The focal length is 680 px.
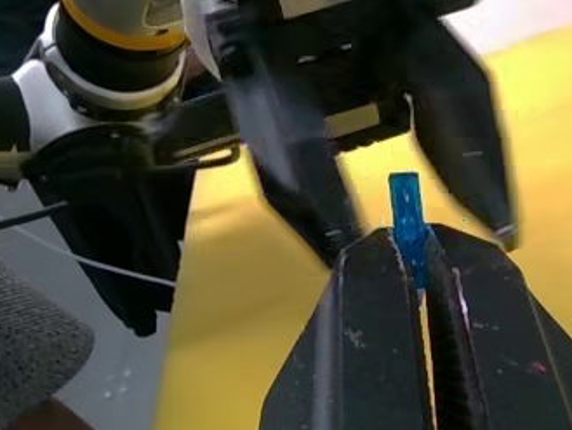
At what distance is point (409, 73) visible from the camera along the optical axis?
15.8 cm

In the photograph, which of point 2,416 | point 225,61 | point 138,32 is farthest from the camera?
point 2,416

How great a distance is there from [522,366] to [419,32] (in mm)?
112

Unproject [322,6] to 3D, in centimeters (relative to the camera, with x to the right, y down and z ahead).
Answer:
(0.9, -4.9, 16.0)

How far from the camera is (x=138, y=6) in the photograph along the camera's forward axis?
25.7 centimetres

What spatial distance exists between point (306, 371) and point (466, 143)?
85 millimetres

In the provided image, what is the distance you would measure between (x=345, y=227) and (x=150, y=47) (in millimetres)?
182

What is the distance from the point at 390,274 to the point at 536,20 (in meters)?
0.465

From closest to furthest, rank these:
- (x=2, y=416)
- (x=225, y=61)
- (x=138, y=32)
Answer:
(x=225, y=61) → (x=138, y=32) → (x=2, y=416)

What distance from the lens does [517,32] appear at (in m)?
0.482

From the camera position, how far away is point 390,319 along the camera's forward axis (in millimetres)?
71

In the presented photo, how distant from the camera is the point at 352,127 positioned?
7.49 inches

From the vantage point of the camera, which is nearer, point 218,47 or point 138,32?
point 218,47

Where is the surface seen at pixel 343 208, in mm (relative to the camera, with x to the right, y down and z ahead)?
(11, -1, 134)

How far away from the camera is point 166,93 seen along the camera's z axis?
315 millimetres

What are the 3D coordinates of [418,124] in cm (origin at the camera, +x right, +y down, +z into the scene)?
(3.2, -2.2, 16.2)

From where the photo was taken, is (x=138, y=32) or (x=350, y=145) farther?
(x=138, y=32)

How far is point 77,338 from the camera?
3.155 feet

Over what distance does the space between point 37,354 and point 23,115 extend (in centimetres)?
64.4

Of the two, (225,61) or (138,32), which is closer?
(225,61)

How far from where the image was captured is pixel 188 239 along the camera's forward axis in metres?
0.453

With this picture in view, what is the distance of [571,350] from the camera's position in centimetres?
6.8
